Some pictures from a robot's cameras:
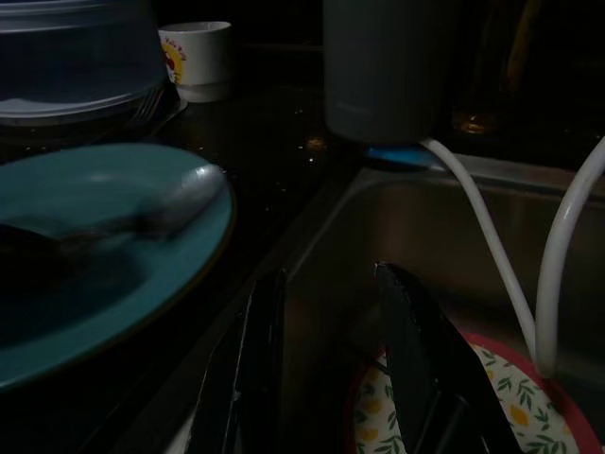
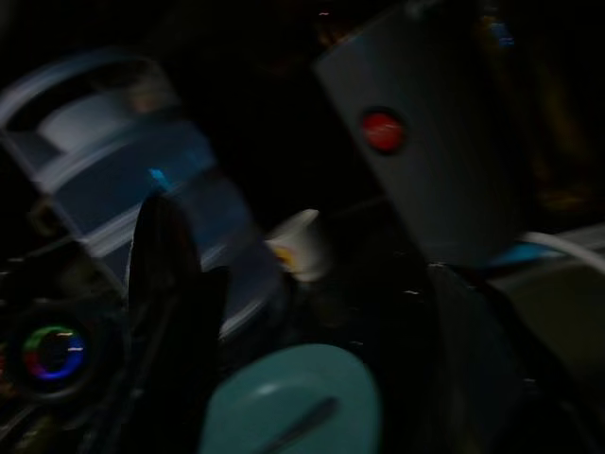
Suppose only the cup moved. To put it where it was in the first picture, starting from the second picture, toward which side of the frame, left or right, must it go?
left
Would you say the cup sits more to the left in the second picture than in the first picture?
no
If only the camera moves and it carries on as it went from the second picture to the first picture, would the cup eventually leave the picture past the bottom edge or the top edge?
the top edge
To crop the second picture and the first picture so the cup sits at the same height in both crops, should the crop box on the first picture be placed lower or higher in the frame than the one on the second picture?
higher
